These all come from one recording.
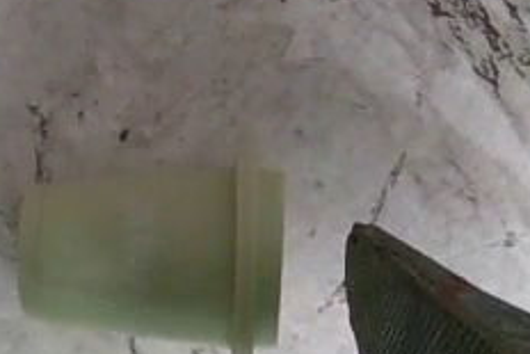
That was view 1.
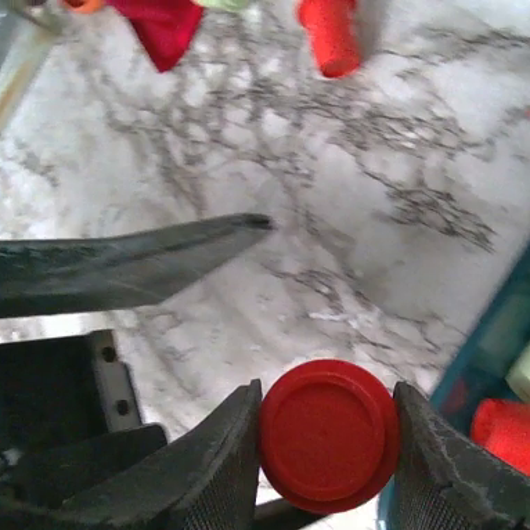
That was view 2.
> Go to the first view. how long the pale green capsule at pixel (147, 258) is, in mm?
~43 mm
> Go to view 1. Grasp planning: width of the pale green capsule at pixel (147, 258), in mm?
~27 mm
